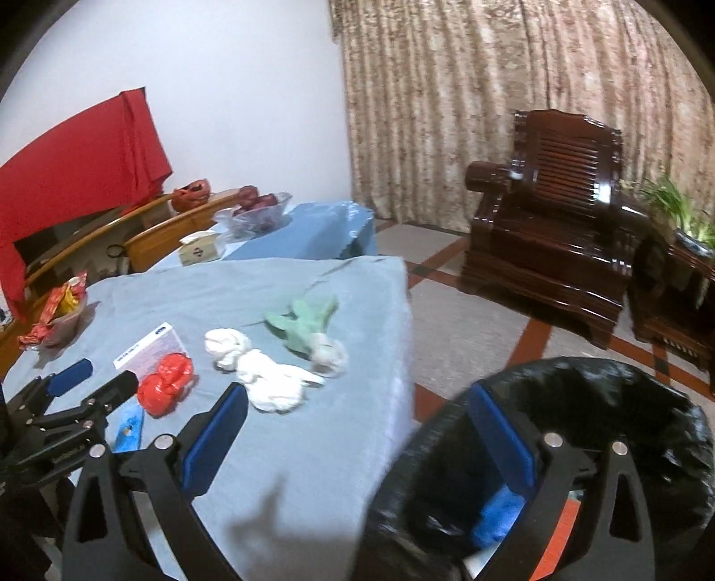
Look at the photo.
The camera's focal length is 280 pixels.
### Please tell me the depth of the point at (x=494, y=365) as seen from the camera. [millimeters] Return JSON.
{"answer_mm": 883}

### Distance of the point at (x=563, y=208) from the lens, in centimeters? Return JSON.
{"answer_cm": 115.0}

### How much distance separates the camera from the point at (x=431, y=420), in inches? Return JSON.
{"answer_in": 7.8}

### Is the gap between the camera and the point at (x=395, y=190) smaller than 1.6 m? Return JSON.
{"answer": false}

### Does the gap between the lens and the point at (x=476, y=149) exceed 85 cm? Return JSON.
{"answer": true}

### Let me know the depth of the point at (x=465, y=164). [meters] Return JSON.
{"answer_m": 1.728}

